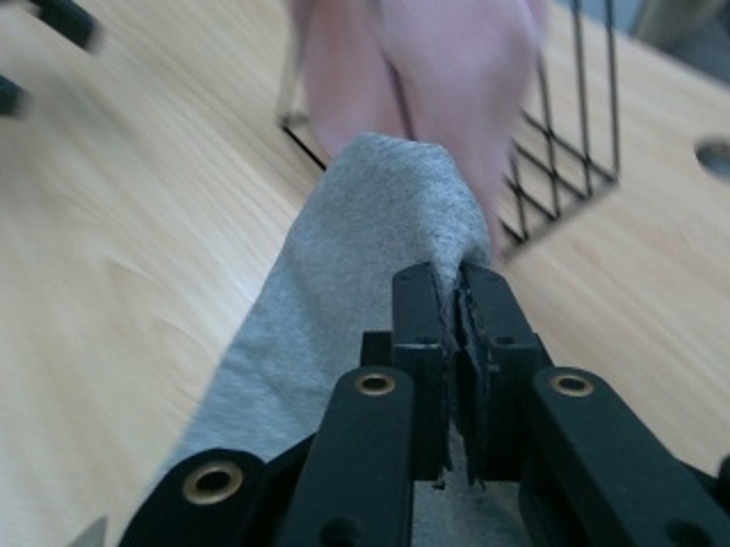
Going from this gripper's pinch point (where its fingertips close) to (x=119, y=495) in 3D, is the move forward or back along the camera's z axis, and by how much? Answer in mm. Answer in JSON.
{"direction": "forward", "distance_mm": 120}

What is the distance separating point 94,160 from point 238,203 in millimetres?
116

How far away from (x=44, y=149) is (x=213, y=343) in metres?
0.217

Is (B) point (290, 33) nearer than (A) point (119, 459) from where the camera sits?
No

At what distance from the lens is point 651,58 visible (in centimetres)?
42.5

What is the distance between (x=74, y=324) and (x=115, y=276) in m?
0.035

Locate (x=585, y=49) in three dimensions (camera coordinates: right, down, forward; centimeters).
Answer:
(20.1, -20.5, 43.6)

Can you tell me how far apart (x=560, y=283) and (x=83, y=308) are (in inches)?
10.83

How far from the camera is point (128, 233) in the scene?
1.055 feet

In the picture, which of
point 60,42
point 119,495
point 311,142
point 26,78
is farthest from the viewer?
point 60,42

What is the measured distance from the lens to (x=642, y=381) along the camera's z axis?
9.93 inches

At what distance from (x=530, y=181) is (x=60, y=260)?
0.304m

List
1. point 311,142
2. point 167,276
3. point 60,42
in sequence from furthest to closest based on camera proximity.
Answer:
point 60,42, point 311,142, point 167,276

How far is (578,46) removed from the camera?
0.418 m

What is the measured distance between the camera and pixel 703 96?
39.2 cm

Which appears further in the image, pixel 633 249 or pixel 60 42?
pixel 60 42

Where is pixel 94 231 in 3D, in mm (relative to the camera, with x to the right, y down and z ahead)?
(-169, -27, 324)

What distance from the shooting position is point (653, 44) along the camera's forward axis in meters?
1.390

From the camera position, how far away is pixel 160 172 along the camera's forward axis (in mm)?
354

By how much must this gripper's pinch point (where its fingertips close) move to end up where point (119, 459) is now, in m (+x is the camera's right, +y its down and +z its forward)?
(-0.132, 0.081, 0.130)

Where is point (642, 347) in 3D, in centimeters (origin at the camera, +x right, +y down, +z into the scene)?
(15.4, 4.1, 26.3)

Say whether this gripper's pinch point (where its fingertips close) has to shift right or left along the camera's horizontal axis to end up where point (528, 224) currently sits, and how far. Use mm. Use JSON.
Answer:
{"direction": "right", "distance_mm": 89}

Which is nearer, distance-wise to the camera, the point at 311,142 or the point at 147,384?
the point at 147,384

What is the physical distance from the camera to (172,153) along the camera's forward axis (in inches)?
14.38

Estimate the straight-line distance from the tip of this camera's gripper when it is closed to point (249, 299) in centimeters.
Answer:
19.7

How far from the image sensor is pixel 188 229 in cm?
32.3

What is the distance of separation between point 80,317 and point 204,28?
0.306 m
